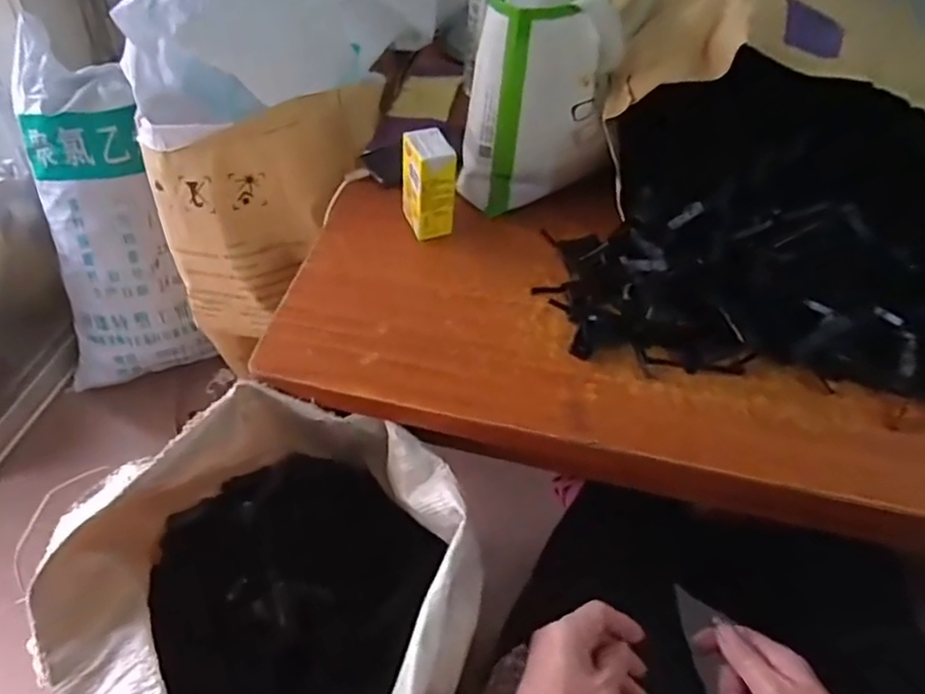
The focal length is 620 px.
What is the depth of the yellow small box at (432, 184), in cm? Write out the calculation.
Opposite edges: (429, 128), (429, 240)
Physical span ≈ 13.1 cm
Apparent span = 240 - 128 = 112 px
Distance from the camera = focal length × physical span / apparent span = 620 × 13.1 / 112 = 72.5 cm
